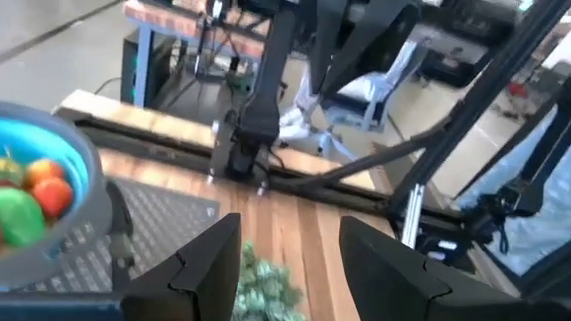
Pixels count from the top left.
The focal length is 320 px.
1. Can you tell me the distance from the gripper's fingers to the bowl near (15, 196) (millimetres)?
I'd put it at 242 mm.
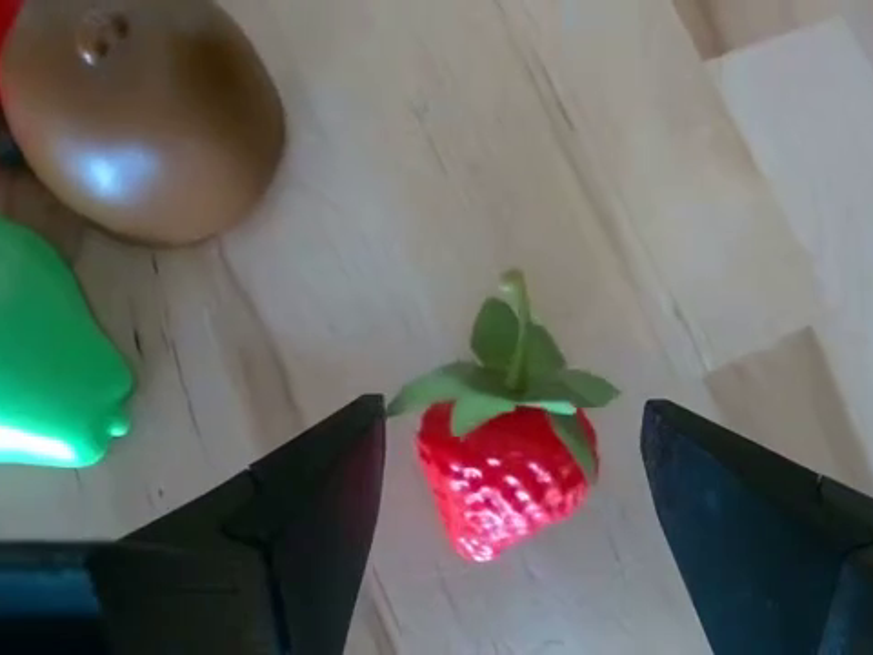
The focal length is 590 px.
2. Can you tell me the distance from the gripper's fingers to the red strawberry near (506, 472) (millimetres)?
I'd put it at 13 mm.
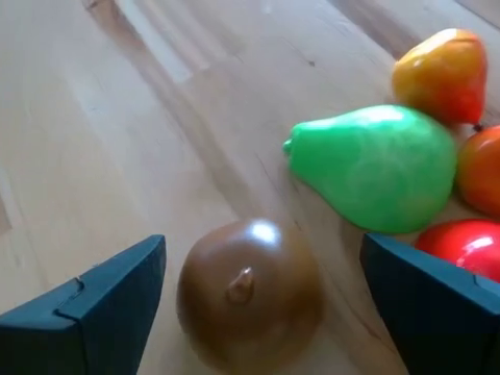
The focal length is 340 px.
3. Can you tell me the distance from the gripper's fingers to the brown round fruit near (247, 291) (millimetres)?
I'd put it at 23 mm.
